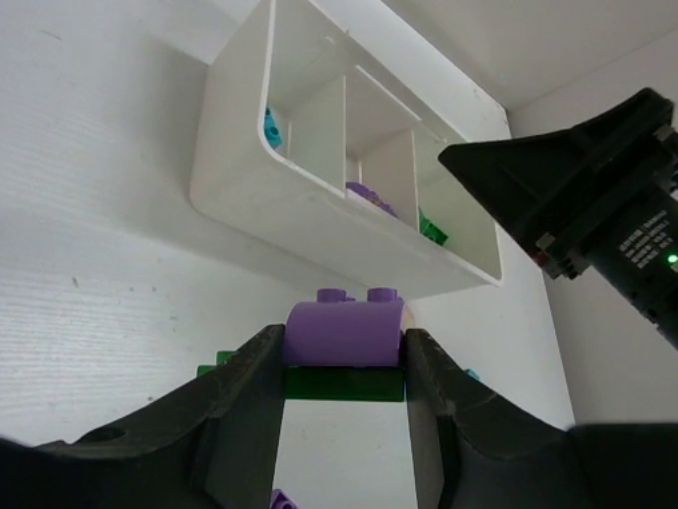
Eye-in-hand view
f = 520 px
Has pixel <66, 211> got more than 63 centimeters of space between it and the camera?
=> no
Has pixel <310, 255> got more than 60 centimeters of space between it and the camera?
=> no
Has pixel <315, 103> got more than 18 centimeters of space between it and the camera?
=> yes
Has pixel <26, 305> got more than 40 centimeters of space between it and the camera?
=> no
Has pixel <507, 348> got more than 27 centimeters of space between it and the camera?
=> yes
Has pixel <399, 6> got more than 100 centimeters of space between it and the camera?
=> no
